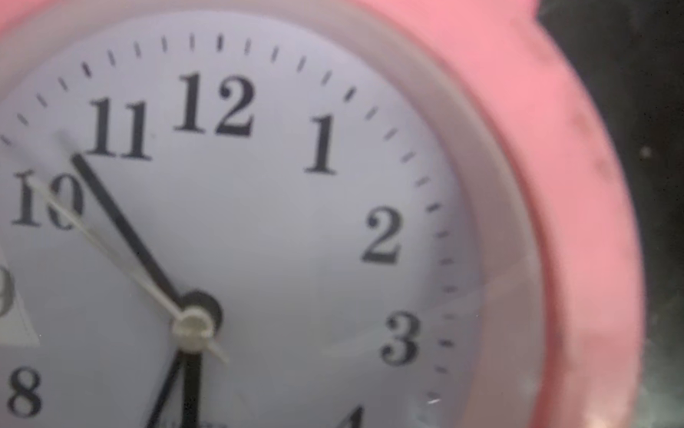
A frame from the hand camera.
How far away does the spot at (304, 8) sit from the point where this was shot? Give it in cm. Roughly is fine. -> About 6 centimetres
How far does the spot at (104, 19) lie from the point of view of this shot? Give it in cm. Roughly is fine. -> About 6 centimetres
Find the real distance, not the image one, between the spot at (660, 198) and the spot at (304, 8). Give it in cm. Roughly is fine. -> About 8 centimetres
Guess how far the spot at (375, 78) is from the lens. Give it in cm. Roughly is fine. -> About 7 centimetres
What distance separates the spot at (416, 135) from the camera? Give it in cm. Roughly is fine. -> About 7 centimetres
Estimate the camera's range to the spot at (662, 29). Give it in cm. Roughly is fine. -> About 11 centimetres
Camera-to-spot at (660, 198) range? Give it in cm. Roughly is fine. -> About 11 centimetres
